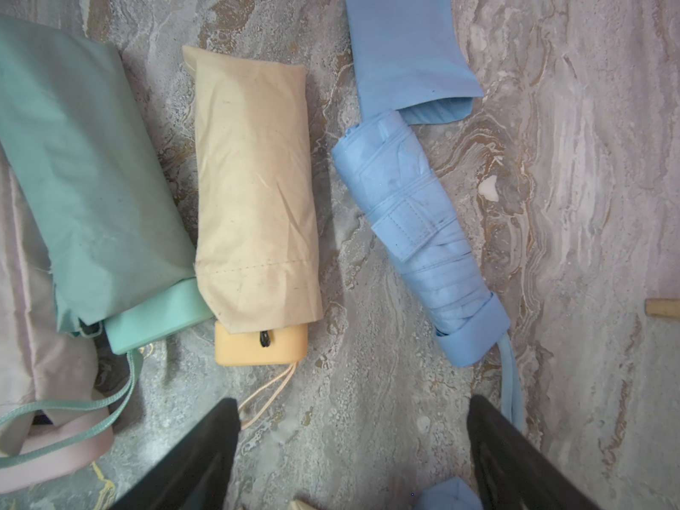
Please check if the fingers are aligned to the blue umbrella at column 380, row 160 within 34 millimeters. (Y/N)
N.
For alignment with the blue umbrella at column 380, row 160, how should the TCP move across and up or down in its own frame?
18 millimeters to the right; 55 millimeters up.
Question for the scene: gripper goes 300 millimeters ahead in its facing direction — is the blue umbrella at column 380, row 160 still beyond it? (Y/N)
N.
